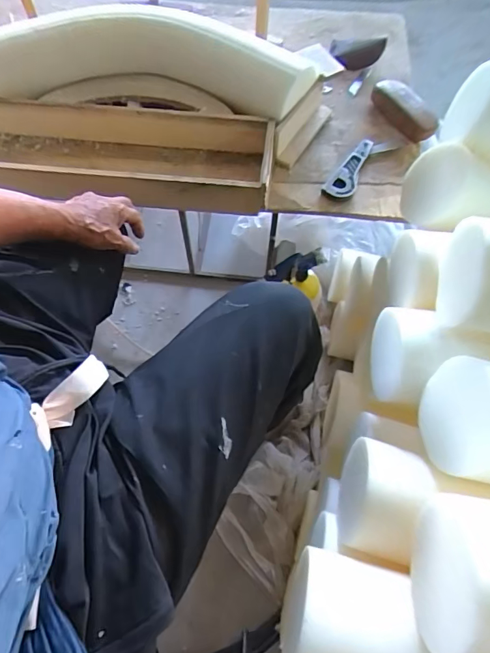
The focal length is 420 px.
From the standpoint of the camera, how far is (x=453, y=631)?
1.106ft

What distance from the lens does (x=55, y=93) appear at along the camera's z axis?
32.40 inches

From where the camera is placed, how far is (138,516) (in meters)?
0.358

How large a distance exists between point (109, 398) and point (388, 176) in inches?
26.22

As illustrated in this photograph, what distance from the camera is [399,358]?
570 mm

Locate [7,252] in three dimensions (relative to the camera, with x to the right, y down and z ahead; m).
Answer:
(-0.298, -0.093, 0.532)

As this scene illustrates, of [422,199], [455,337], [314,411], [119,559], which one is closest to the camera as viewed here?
[119,559]

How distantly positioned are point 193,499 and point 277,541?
52.7cm

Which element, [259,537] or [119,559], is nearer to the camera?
[119,559]

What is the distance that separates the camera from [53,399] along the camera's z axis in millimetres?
374

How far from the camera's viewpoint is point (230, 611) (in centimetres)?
81.1

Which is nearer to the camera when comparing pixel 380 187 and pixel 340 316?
pixel 380 187

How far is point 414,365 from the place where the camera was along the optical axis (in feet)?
1.790

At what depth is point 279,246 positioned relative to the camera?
115.8 centimetres

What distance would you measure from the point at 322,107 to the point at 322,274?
0.412 meters

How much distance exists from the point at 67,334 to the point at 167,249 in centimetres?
86.2

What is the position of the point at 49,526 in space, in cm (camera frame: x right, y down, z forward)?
(-13.1, 13.5, 28.5)

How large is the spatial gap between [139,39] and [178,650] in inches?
44.19

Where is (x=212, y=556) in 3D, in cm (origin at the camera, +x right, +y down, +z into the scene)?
(-6.6, 46.1, 84.9)

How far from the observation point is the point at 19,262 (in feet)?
1.729

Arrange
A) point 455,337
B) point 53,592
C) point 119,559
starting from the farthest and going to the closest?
point 455,337, point 119,559, point 53,592

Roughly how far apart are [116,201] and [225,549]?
2.246ft

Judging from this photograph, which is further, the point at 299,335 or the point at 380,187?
the point at 380,187
